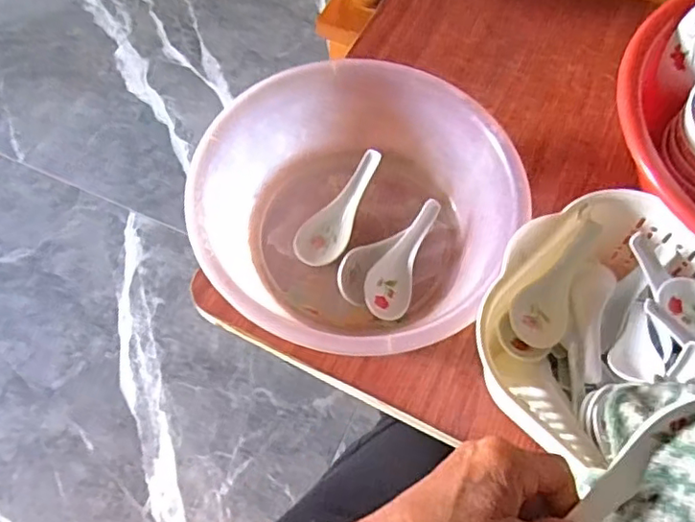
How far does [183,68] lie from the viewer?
1.311 m

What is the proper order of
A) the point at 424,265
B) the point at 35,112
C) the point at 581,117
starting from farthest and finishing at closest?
the point at 35,112, the point at 581,117, the point at 424,265

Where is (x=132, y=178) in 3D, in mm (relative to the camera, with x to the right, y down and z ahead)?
(-406, -155, 1136)

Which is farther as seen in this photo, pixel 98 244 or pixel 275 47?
pixel 275 47

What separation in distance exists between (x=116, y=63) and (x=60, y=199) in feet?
1.187

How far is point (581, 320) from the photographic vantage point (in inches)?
19.21

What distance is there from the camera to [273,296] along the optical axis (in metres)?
0.547

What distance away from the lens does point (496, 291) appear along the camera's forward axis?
1.494ft

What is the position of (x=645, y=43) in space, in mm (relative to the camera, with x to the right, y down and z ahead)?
(270, -197, 545)

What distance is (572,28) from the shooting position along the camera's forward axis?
70.8 cm

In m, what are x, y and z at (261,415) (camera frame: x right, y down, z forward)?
(-0.139, 0.250, 0.971)

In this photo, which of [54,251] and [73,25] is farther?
[73,25]

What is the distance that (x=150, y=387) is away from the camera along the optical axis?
1004 mm

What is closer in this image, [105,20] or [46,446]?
[46,446]

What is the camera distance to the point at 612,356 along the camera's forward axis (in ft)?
1.579

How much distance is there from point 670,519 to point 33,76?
1.443 metres

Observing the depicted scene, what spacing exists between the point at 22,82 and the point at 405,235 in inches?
44.96

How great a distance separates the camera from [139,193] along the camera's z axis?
1.137 metres

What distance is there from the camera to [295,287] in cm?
55.7

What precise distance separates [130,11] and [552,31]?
109.2 cm

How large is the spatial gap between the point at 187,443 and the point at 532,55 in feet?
2.476

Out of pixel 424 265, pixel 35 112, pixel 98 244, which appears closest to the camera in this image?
pixel 424 265

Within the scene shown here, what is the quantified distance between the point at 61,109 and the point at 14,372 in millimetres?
573
